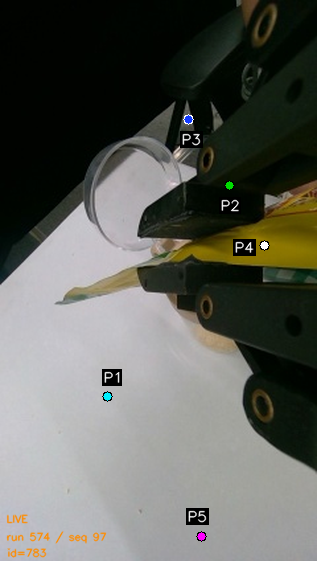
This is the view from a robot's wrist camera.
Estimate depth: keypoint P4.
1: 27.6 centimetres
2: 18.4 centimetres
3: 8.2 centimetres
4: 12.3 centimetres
3: 8.2 centimetres
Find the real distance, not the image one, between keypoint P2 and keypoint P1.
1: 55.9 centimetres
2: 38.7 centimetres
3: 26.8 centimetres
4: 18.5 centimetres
3: 26.8 centimetres
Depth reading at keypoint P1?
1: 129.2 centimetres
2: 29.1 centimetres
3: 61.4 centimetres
2: 29.1 centimetres
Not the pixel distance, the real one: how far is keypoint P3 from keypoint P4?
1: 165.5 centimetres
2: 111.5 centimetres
1: 165.5 centimetres
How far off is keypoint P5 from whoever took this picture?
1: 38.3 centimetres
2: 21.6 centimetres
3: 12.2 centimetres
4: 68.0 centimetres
2: 21.6 centimetres
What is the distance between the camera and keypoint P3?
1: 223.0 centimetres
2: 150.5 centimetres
2: 150.5 centimetres
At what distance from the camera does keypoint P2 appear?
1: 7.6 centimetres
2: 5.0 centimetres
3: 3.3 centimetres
1: 7.6 centimetres
